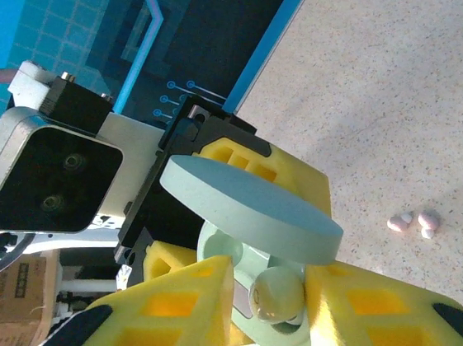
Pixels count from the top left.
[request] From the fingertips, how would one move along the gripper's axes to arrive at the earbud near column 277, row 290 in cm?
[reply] Right by 0.2 centimetres, down by 0.0 centimetres, back by 0.6 centimetres
